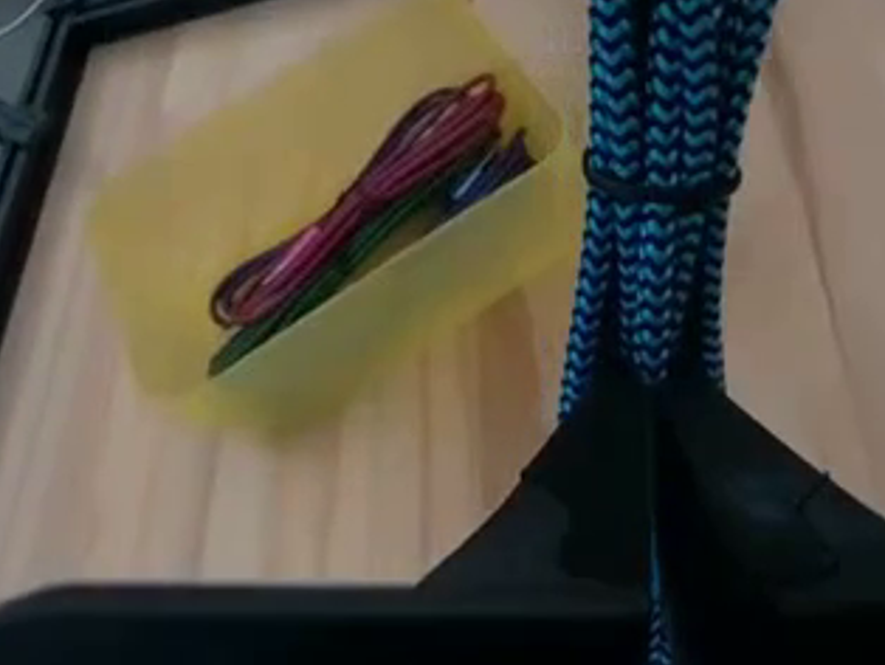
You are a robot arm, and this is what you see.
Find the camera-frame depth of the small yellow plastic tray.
43.7 cm
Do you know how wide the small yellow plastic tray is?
18.6 cm
